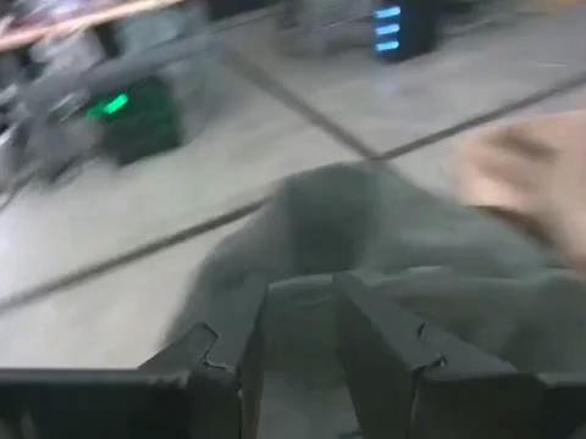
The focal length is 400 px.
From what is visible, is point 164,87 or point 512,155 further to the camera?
point 164,87

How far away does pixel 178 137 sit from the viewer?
8.042ft

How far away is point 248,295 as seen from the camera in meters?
0.087

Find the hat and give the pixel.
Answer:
(398, 264)

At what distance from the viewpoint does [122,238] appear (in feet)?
6.242

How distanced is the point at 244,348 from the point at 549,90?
9.785ft

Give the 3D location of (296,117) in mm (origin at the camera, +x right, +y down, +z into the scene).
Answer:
(16, -678, 2647)

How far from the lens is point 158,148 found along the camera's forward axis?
2436 millimetres

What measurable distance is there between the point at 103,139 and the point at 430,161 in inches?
77.54

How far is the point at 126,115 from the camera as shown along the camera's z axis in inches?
88.87

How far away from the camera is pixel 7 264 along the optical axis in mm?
1869

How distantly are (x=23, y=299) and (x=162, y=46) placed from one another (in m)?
1.627

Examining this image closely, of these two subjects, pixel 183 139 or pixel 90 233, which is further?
pixel 183 139

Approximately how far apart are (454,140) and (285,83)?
4.761 feet

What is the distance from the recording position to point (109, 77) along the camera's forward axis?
213.0 centimetres

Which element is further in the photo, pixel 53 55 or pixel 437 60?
pixel 437 60

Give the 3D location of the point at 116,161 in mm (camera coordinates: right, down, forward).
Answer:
(-1120, -368, 2436)

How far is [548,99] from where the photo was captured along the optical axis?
2.411 m
